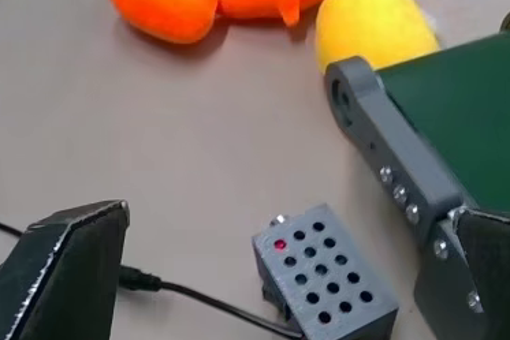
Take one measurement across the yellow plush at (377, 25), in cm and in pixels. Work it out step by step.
Actual span ≈ 6.3 cm
Endpoints: (316, 28), (425, 23)
Span in the image = √((425 - 316)² + (28 - 23)²) = 109 px
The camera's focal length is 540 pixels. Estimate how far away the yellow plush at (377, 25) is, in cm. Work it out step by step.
Depth = focal length · actual span / span in the image = 540 · 6.3 / 109 = 31.2 cm
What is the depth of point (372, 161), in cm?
23.7
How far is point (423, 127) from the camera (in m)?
0.224
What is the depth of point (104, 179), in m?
0.302
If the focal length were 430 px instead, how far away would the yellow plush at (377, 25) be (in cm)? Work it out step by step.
Depth = focal length · actual span / span in the image = 430 · 6.3 / 109 = 24.9 cm
